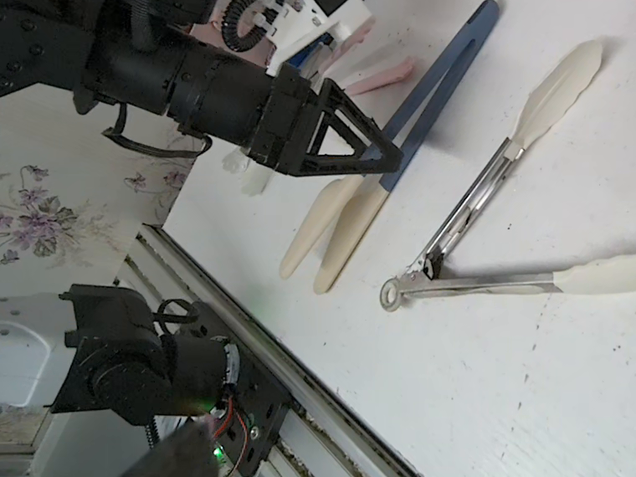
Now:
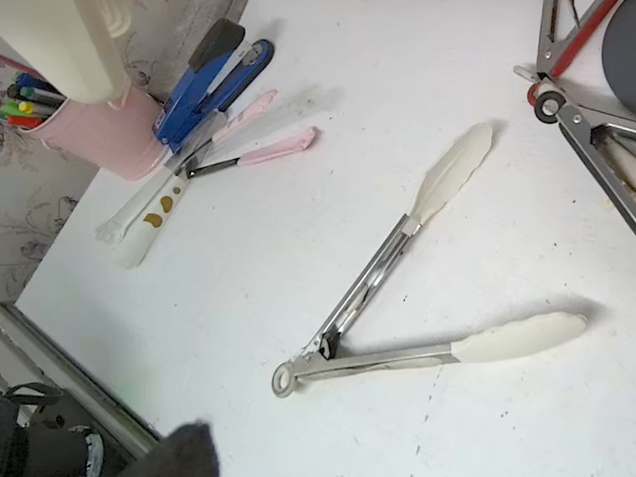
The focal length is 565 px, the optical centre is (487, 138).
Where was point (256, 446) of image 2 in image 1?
[368, 360]
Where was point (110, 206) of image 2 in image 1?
hidden
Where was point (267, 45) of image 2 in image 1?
out of view
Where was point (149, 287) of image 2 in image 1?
[270, 213]
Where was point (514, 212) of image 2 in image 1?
[625, 136]
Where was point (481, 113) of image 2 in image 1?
[589, 31]
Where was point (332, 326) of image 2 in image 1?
[436, 247]
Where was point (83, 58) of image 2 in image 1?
moved
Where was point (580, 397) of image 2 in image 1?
out of view
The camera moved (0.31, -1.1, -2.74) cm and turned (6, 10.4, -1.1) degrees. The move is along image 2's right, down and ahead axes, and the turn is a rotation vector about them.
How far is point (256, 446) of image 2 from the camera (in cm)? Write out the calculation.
In image 1: (368, 360)
Lens distortion: small, but non-square pixels can throw off triangulation
Estimated depth ~ 43.2 cm
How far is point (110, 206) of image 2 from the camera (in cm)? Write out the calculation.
In image 1: hidden, so can't triangulate
Estimated depth ~ 65.2 cm
